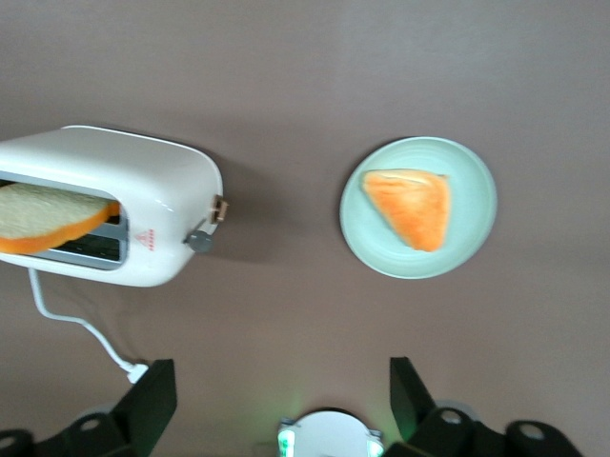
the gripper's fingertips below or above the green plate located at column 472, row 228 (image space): below
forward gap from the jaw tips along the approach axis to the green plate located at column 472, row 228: 35.0 centimeters
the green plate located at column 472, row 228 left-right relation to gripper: right
